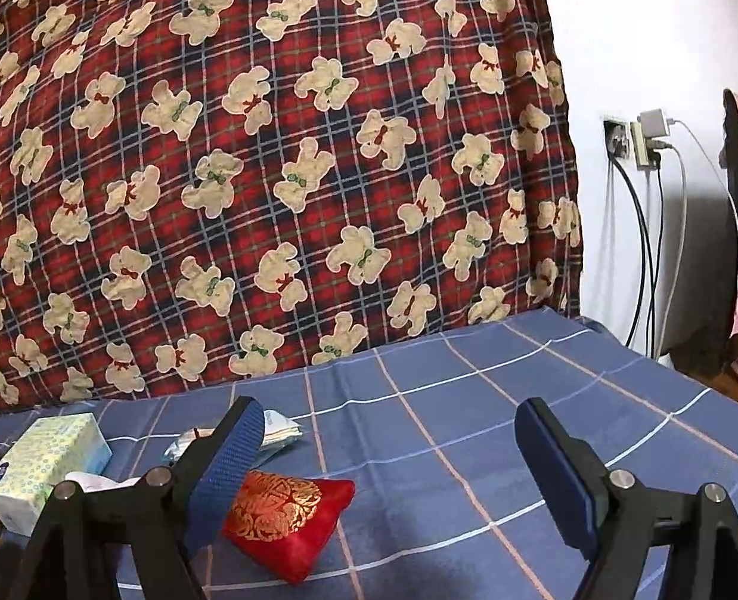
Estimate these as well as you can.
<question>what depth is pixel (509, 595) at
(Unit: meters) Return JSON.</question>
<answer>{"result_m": 0.134}</answer>
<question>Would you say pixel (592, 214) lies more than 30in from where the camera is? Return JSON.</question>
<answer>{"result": false}</answer>
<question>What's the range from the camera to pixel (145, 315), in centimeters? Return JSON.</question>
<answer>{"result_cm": 38.2}</answer>
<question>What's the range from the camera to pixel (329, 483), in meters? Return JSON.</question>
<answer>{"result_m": 0.216}</answer>
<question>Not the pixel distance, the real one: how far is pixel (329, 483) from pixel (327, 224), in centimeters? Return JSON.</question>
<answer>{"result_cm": 29.1}</answer>
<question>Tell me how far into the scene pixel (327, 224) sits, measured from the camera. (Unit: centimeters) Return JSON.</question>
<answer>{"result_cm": 42.0}</answer>
